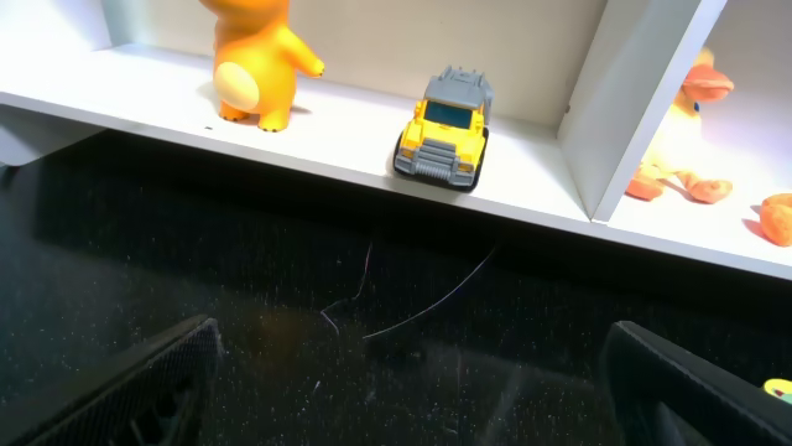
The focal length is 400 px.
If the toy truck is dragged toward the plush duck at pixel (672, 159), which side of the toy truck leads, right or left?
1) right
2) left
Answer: 1)
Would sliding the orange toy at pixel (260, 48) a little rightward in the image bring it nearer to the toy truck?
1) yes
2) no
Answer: 1)
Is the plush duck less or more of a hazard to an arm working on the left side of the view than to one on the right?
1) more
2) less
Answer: 2)
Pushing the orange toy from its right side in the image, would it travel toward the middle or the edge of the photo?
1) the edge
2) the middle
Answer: 1)
